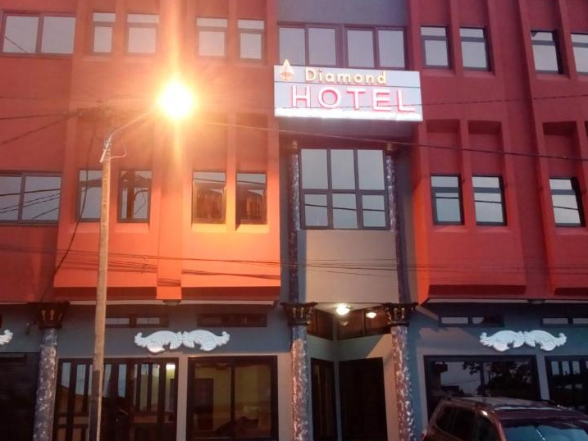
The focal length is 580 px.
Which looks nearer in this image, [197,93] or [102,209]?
[102,209]

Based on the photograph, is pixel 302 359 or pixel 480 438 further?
pixel 302 359

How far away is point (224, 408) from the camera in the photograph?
515 inches

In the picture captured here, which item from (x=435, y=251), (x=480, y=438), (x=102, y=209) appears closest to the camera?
(x=480, y=438)

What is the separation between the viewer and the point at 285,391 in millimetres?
13154

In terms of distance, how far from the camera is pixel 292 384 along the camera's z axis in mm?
13137

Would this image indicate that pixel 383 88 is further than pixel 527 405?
Yes

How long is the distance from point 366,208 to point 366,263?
1.44 m

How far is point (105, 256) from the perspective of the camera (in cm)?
1100

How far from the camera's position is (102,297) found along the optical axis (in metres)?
10.8

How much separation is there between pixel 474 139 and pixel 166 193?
7799 millimetres

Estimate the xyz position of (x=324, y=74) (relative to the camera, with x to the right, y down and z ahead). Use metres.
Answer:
(0.75, -3.62, 14.51)

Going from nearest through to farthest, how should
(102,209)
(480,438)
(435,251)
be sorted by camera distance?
(480,438) → (102,209) → (435,251)

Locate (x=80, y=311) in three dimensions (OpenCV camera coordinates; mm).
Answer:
(-4970, 2115, 13401)

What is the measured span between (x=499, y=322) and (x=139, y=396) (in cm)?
881

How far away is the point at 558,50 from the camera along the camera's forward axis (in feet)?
52.1

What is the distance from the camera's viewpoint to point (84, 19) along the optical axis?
14266 millimetres

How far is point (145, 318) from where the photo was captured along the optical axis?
13499 mm

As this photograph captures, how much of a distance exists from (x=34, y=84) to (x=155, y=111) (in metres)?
3.67

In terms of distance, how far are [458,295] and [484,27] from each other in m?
7.37

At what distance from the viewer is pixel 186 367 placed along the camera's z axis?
13163mm

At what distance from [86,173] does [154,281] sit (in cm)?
319

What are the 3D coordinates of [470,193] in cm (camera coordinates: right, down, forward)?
(430, -66, 1418)
